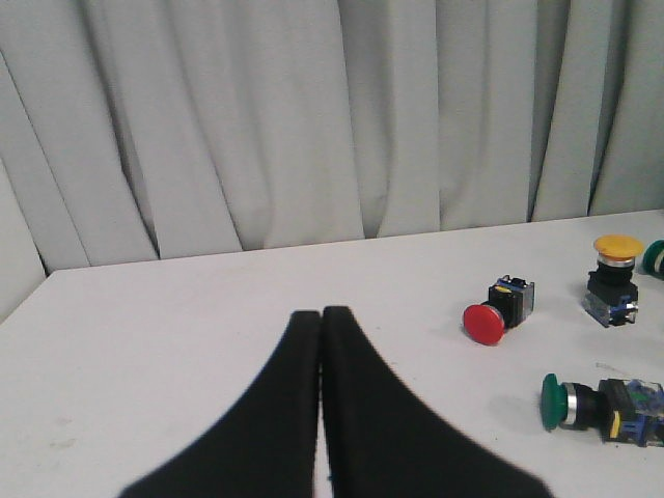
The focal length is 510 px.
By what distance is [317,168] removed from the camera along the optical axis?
0.667 meters

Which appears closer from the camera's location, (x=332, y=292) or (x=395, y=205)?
(x=332, y=292)

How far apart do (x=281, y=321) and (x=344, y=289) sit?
90 mm

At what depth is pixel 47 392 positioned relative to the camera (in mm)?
480

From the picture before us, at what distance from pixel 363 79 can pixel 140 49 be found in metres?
0.261

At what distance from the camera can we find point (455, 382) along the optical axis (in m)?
0.446

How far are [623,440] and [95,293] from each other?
0.590 metres

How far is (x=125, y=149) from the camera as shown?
0.652 m

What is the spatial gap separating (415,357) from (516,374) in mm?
89

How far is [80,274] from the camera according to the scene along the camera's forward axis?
711 mm

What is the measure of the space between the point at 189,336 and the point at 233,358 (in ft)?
0.229

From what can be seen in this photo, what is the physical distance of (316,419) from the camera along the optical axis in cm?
8.8

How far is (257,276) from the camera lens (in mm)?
661

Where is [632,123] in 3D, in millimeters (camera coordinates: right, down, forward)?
(387, -132, 662)

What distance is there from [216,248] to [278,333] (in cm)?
21.2

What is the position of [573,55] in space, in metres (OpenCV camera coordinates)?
(0.290, -0.206, 0.618)

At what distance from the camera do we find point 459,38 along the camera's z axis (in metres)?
0.608

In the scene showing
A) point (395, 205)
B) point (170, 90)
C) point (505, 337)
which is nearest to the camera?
point (505, 337)

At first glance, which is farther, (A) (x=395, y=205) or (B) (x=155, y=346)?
(A) (x=395, y=205)

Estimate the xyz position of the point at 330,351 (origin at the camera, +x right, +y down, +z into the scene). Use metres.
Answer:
(0.000, 0.024, 0.099)

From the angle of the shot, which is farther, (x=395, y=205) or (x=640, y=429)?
(x=395, y=205)

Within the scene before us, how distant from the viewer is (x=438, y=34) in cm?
60.4

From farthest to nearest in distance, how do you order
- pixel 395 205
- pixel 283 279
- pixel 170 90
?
pixel 395 205 → pixel 283 279 → pixel 170 90
